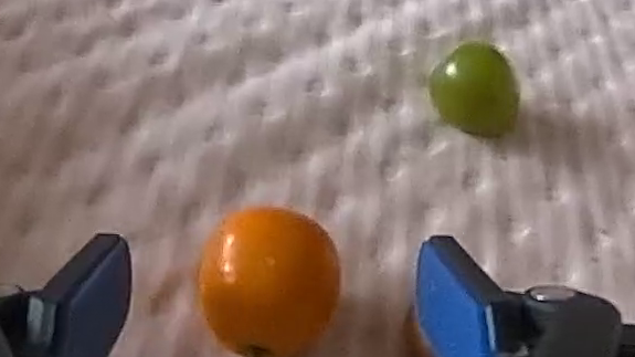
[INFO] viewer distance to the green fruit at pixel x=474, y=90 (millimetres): 242
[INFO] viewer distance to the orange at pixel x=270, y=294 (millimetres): 168
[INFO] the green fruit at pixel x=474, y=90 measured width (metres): 0.028
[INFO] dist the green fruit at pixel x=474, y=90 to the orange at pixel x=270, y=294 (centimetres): 10.3
